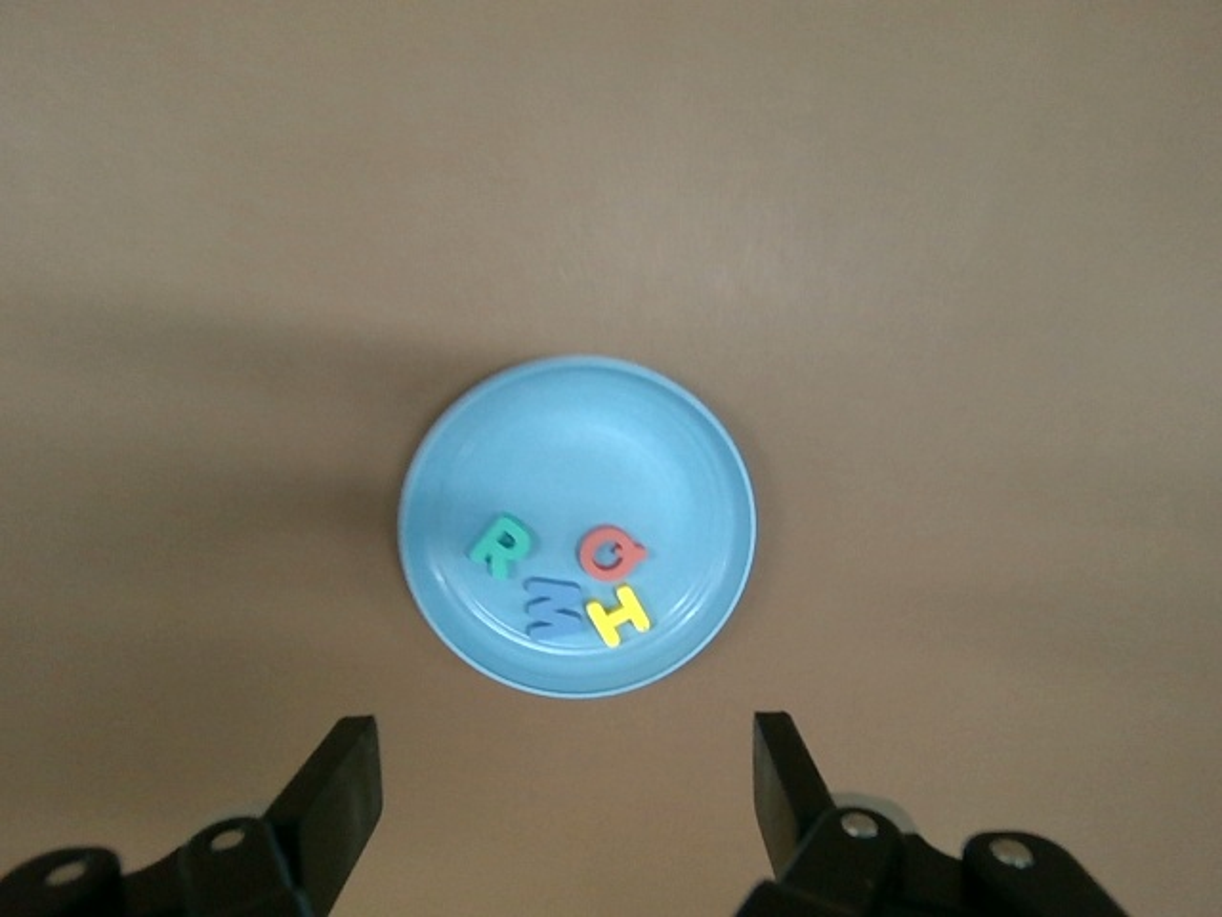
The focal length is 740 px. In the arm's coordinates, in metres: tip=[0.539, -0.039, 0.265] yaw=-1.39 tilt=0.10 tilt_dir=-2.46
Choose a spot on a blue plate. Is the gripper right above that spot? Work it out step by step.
Blue plate: pixel (579, 507)
Going straight down, the gripper lands at: (568, 470)
Gap right in the image ≈ 0.006 m
Gap up in the image ≈ -0.022 m
Image right, in the arm's axes = (cos(yaw), sin(yaw)) = (cos(-1.39), sin(-1.39)) = (0.180, -0.984)
Image up, in the arm's axes = (-sin(yaw), cos(yaw)) = (0.984, 0.180)
Move = gap right × image right + gap up × image up = 0.006 × (0.180, -0.984) + (-0.022) × (0.984, 0.180) = (-0.021, -0.010) m
Goal = tip + move = (0.539, -0.039) + (-0.021, -0.010) = (0.518, -0.049) m
Length of the move = √((-0.021)² + (-0.010)²) = 0.023 m
Lined up (within 0.02 m)? 0.023 ≥ 0.02, so no
